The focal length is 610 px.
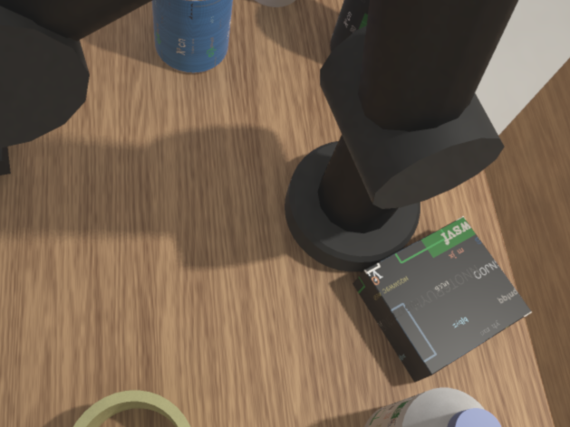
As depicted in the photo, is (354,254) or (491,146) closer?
(491,146)

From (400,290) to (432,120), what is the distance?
0.191 m

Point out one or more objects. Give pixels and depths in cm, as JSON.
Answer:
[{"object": "box", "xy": [439, 298], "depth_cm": 51.2}]

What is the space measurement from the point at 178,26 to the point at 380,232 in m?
0.256

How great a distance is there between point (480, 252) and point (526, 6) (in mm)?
1239

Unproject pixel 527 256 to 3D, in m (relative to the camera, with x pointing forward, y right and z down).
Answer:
(1.137, 0.443, 0.079)

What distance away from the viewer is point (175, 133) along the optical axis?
583 mm

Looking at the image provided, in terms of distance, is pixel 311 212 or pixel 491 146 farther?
pixel 311 212

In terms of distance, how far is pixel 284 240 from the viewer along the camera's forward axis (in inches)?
21.89

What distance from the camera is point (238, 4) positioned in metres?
0.656

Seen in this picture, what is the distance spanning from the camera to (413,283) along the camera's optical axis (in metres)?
0.514

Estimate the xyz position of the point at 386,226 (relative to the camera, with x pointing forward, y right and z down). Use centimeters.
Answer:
(53.7, 8.8, 1.1)

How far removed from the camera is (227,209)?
1.836ft

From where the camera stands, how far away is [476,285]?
0.522 m

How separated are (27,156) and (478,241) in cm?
40.8

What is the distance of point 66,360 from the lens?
48.7cm

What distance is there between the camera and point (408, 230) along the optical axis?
53.9 centimetres
